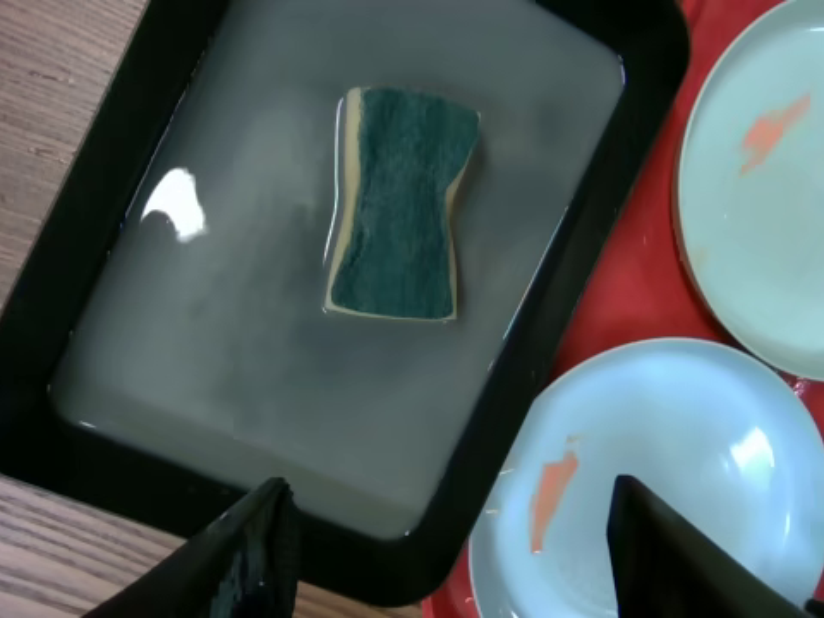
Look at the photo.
### To drag the green sponge across to the red tray seen at x=642, y=302, does it go up or down in the image? Answer in JSON.
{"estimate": "down"}

### Which way, left or right, should the red tray seen at x=642, y=302 be dragged across the image to reach the green sponge? Answer in JSON.
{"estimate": "left"}

